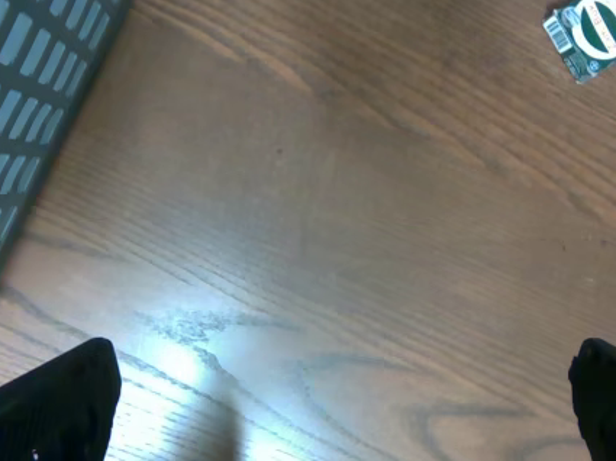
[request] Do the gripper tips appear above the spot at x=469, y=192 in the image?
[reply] No.
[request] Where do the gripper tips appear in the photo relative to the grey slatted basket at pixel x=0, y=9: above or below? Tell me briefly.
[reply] In the photo, the gripper tips are below the grey slatted basket at pixel x=0, y=9.
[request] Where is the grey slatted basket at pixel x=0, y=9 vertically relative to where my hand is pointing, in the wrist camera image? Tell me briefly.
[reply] You need 5.7 cm up.
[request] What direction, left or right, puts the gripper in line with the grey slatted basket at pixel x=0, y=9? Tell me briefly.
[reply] Confirmed: left.
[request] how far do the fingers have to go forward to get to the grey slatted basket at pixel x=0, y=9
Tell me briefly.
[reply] Looks like 15.9 cm.
